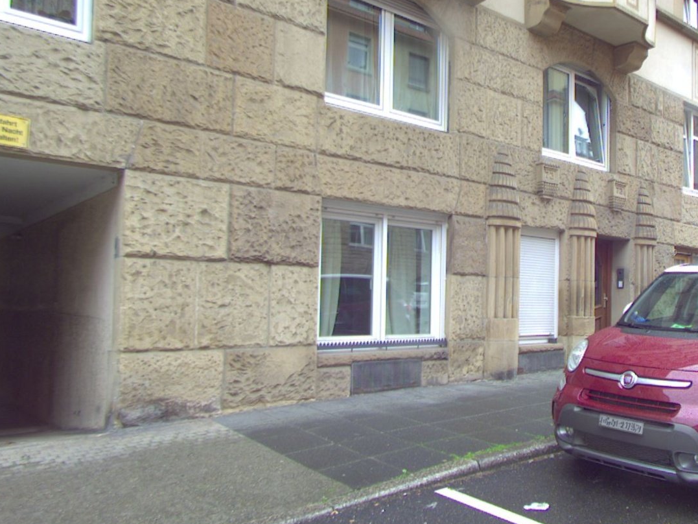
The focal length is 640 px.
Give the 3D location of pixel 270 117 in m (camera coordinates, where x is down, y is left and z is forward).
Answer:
(-1.47, 0.81, 6.97)

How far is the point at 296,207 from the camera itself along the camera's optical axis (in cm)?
711

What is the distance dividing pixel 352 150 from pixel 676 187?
7527 millimetres

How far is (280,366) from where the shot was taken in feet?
22.9

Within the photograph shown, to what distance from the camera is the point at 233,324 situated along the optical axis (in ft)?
21.9

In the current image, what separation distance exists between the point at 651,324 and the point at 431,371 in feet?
12.0

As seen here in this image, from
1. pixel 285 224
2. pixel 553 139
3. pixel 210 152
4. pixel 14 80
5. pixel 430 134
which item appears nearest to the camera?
pixel 14 80

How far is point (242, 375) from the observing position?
671 cm

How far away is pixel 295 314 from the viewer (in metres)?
7.08

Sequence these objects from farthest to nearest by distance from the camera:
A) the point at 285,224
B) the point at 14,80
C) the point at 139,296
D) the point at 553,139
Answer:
the point at 553,139 → the point at 285,224 → the point at 139,296 → the point at 14,80

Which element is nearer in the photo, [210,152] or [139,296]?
[139,296]

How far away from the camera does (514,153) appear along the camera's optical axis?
29.8ft

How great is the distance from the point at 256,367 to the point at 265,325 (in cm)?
42

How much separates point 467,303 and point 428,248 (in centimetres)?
91

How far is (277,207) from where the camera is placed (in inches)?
275

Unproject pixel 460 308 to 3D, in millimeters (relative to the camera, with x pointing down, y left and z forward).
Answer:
(596, -1486, 8421)

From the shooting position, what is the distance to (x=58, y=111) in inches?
230

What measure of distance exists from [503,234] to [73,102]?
5399 millimetres

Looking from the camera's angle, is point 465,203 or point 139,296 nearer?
point 139,296

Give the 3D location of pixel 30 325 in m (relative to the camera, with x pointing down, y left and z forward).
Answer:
(0.87, 4.46, 9.69)

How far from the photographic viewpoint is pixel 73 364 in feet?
24.6

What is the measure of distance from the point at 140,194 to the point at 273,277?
5.04 ft
